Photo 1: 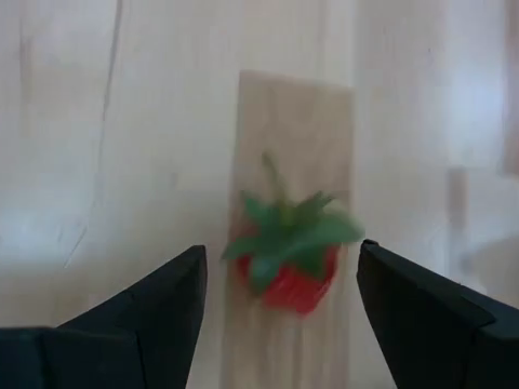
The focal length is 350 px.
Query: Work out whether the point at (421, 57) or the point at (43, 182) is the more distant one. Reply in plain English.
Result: Seen from the camera, of the point at (421, 57) and the point at (43, 182) the further one is the point at (421, 57).
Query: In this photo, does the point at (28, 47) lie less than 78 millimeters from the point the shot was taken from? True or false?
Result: false
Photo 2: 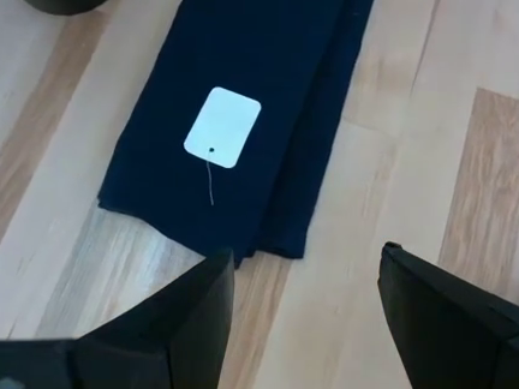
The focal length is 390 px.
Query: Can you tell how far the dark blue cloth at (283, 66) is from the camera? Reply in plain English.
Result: The dark blue cloth at (283, 66) sits 261 millimeters from the camera.
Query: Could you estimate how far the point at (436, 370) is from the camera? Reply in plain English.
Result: From the viewpoint of this photo, the point at (436, 370) is 75 millimeters away.
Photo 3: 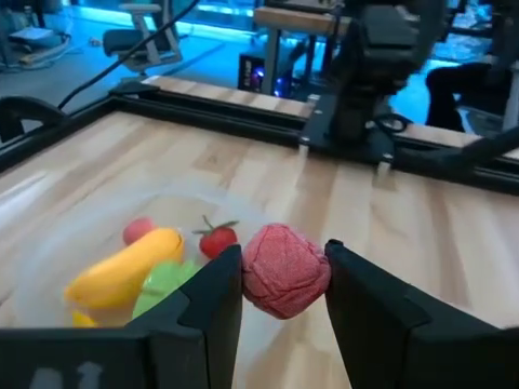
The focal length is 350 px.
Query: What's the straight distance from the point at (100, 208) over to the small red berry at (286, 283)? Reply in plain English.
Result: Measured point to point, the point at (100, 208) and the small red berry at (286, 283) are 312 millimeters apart.
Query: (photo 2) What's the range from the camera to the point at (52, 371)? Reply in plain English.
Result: From where the picture was taken, the point at (52, 371) is about 36 millimeters away.
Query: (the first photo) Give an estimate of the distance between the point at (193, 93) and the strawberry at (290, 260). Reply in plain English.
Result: The segment joining the point at (193, 93) and the strawberry at (290, 260) has a length of 67 millimeters.
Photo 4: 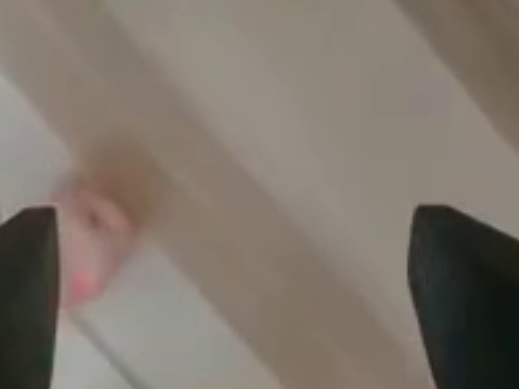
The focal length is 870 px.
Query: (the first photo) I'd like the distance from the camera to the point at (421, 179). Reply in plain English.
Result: By my estimate, the point at (421, 179) is 144 millimeters from the camera.
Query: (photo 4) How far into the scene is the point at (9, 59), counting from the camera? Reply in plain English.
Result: By my estimate, the point at (9, 59) is 215 millimeters from the camera.
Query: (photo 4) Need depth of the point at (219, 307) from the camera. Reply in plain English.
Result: Along the camera's viewing axis, the point at (219, 307) is 242 millimeters out.
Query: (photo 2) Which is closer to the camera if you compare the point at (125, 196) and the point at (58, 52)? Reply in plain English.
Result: In the comparison between the point at (125, 196) and the point at (58, 52), the closer to the camera is the point at (125, 196).
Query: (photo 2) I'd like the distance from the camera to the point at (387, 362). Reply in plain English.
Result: The point at (387, 362) has a depth from the camera of 228 millimeters.
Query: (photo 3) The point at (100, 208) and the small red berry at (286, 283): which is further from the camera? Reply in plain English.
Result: When the point at (100, 208) and the small red berry at (286, 283) are compared by camera distance, the farther is the point at (100, 208).
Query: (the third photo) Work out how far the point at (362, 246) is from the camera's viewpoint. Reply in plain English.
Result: The camera depth at the point at (362, 246) is 345 millimeters.
